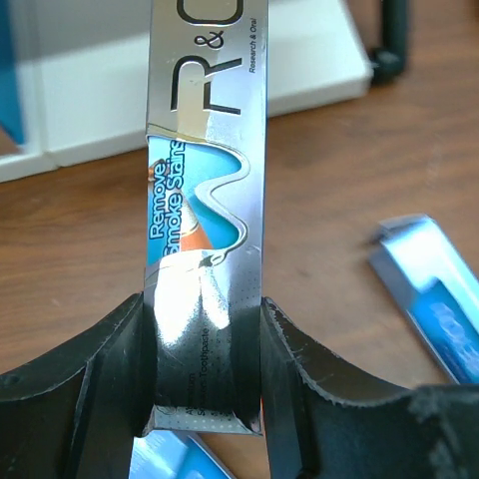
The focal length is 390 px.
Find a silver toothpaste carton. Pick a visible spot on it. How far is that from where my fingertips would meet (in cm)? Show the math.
Where the fingertips would meet: pixel (202, 307), depth ≈ 14.8 cm
Silver toothpaste carton: pixel (206, 150), depth ≈ 14.0 cm
Ahead = object depth - fingertip depth = 14.0 - 14.8 = -0.8 cm
Right of the fingertips ≈ 0.2 cm
Down from the fingertips ≈ -5.8 cm
Total distance = √(ahead² + right² + down²) = √((-0.8)² + 0.2² + (-5.8)²) = 5.9 cm
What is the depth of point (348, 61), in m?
0.264
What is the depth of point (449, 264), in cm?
21.6
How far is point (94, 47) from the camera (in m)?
0.286
